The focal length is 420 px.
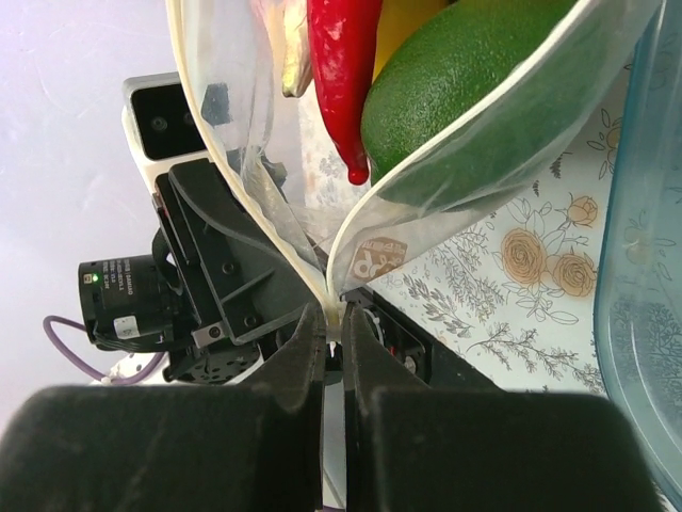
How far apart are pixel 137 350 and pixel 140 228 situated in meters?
0.417

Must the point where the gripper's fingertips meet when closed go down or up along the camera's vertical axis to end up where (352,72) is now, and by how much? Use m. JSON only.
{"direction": "up", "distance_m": 0.085}

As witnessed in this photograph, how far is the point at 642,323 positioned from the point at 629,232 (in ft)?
0.163

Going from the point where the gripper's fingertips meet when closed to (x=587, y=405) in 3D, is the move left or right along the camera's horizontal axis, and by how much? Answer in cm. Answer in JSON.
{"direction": "right", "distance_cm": 2.1}

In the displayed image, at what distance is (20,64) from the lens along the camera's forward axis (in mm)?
534

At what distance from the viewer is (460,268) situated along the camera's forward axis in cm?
35.5

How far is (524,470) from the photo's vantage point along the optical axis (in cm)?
3.0

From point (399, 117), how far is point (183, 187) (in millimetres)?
124

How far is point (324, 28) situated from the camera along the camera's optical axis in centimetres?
13.9

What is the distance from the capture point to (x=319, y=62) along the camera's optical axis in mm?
147

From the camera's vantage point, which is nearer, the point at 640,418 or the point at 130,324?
the point at 640,418

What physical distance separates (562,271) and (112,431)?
0.910ft

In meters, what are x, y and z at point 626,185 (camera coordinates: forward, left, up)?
(0.215, -0.148, 0.039)

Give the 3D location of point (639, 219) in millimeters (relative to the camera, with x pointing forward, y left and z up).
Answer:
(212, -153, 21)

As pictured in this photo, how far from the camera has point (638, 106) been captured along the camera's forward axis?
0.203 metres

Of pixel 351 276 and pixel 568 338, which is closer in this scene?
pixel 351 276

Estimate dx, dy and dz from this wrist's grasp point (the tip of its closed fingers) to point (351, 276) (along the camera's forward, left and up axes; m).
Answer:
(0.000, -0.005, 0.013)

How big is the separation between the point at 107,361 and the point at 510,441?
0.794 metres

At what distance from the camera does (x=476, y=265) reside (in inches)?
13.16

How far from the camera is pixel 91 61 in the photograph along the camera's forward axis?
1.846 feet

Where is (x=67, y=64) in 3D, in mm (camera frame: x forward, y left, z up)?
(553, 366, 262)

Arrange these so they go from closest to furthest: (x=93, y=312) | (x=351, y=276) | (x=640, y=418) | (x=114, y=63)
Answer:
1. (x=351, y=276)
2. (x=640, y=418)
3. (x=93, y=312)
4. (x=114, y=63)

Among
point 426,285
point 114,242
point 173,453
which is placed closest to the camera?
point 173,453

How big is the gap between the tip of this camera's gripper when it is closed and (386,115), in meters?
0.071

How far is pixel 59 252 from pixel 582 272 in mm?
680

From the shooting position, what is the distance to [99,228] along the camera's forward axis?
2.080 ft

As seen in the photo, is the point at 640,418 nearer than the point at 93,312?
Yes
